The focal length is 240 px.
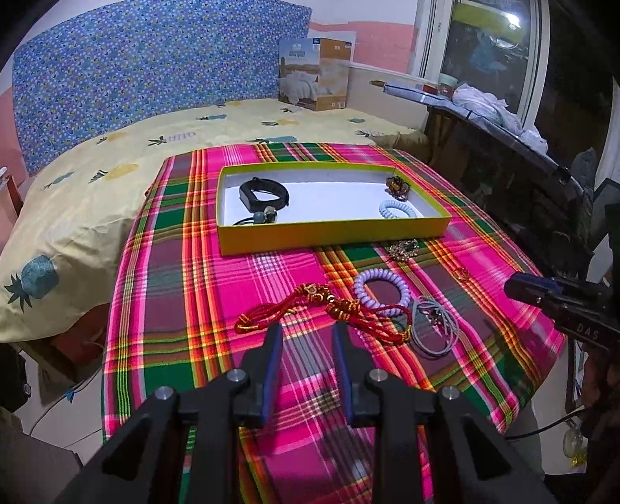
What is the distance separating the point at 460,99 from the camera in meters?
0.609

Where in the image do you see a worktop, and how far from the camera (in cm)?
(171,311), 16.6 cm

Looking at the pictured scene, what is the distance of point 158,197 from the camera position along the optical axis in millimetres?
285

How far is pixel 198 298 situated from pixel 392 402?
0.550 feet

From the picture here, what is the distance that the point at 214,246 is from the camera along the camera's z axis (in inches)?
9.01

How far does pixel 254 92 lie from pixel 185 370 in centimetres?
171.6

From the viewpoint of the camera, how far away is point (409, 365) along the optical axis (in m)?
0.155

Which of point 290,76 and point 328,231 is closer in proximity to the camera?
point 328,231

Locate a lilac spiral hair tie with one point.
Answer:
(381, 291)

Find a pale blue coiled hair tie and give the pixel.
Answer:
(397, 210)

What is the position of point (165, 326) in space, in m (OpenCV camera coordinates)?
(-0.111, 0.055, 0.154)

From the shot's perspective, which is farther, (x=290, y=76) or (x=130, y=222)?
(x=290, y=76)

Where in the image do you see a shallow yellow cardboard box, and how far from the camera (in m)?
[332, 228], 0.228 m

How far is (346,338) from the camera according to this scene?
10.2cm

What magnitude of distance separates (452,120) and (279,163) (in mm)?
1029

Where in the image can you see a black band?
[264, 192]

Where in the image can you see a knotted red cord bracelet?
(328, 307)

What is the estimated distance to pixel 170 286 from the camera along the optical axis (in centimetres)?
18.3

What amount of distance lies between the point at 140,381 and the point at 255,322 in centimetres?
9.9

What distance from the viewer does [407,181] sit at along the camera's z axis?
0.350 metres

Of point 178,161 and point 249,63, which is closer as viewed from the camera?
point 178,161

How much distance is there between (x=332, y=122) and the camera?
1103 mm

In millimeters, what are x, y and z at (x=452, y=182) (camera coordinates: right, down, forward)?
(843, -424, 1217)
